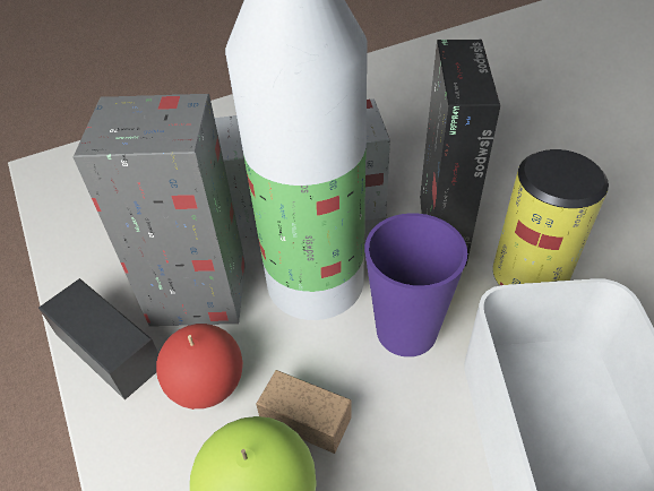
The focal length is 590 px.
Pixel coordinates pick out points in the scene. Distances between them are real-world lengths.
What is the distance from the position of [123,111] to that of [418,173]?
0.329 meters

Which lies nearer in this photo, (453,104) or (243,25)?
(243,25)

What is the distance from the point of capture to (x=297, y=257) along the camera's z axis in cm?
44.5

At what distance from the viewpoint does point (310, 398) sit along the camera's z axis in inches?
16.63

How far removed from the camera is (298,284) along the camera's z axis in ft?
1.544

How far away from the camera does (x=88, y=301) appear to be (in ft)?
1.557

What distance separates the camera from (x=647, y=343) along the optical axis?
39.8cm

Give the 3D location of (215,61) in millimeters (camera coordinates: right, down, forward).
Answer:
(-483, -797, 2533)

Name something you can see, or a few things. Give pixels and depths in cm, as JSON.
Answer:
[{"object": "can", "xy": [549, 217], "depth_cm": 43.1}, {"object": "bottle", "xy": [302, 118], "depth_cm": 35.1}, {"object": "block", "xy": [102, 337], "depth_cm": 45.0}, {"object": "box", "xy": [166, 205], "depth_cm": 40.0}]

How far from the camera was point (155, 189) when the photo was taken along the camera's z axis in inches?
15.32

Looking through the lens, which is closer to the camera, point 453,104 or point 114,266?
point 453,104

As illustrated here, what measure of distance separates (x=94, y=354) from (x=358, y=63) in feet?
0.937

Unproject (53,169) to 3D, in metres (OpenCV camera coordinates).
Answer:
(-0.305, -0.085, 0.655)

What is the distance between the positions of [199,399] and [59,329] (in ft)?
0.451

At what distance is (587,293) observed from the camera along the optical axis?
43.2 centimetres

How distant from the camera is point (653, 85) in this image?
2.379ft

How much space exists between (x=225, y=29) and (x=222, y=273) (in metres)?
2.521

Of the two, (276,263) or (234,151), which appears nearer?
(276,263)
